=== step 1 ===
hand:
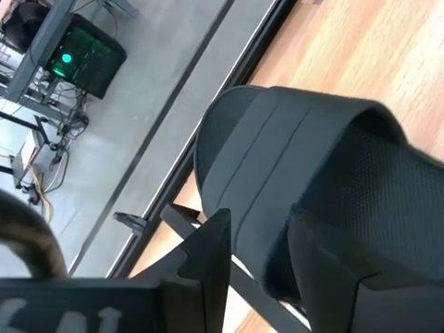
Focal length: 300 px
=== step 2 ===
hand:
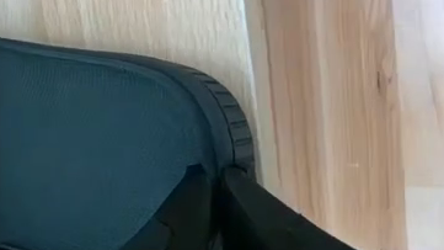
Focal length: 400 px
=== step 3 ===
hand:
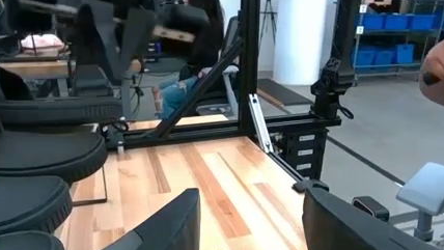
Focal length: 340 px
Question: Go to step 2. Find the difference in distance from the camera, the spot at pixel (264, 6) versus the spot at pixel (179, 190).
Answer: Depth difference is 0.18 metres.

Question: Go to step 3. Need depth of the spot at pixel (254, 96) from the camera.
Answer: It's roughly 0.83 metres from the lens.

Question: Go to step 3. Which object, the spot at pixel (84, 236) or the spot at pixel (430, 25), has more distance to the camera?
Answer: The spot at pixel (430, 25) is further.

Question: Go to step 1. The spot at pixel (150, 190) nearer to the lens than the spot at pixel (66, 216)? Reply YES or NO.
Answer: YES

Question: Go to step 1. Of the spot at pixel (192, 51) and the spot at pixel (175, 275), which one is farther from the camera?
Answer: The more distant is the spot at pixel (192, 51).

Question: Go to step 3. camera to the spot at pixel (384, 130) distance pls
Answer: It's about 3.59 metres away.

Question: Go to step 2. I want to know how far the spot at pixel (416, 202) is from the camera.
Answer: 0.24 metres.

